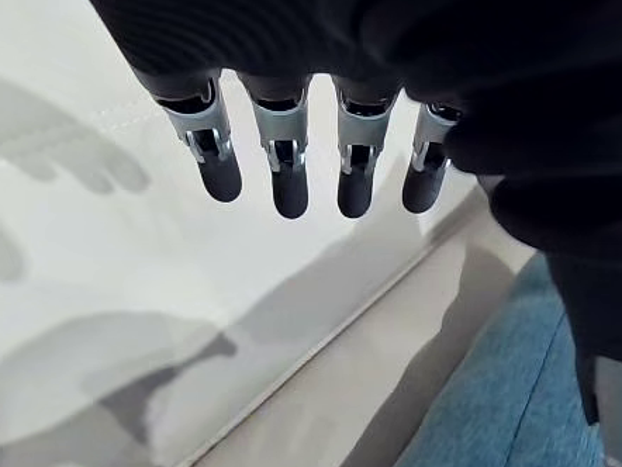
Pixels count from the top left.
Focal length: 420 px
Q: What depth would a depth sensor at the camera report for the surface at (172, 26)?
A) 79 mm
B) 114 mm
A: A
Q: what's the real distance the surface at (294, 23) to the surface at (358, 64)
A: 15 mm
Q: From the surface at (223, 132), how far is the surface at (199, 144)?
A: 8 mm
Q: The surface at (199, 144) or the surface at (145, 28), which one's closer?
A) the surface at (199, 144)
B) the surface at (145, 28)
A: B
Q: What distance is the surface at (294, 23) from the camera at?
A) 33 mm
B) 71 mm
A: B
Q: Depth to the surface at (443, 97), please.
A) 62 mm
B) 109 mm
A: A
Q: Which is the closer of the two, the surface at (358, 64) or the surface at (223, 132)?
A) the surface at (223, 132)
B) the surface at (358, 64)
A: B
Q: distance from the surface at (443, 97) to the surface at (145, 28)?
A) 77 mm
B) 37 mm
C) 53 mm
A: C
